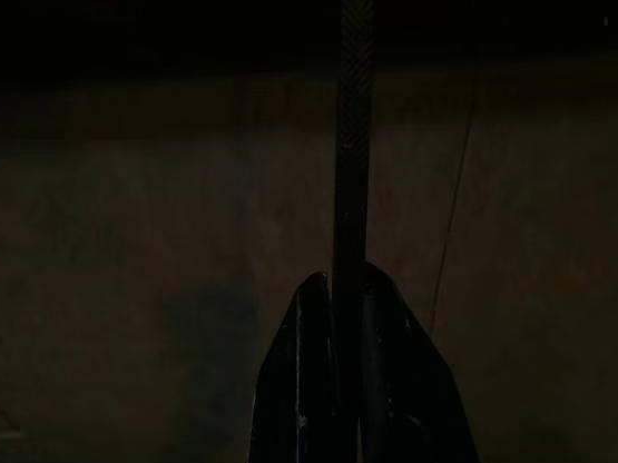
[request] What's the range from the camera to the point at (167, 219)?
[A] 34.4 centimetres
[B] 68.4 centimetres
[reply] [A] 34.4 centimetres
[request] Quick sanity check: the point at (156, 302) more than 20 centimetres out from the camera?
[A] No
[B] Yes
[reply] [B] Yes
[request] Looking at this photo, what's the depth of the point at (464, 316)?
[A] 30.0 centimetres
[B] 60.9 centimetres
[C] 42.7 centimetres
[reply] [C] 42.7 centimetres
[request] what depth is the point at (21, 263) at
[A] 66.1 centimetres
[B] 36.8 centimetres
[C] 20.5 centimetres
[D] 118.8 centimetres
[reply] [B] 36.8 centimetres
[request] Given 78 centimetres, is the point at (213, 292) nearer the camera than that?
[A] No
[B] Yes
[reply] [B] Yes
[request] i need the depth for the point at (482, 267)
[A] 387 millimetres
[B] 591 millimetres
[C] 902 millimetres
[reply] [A] 387 millimetres
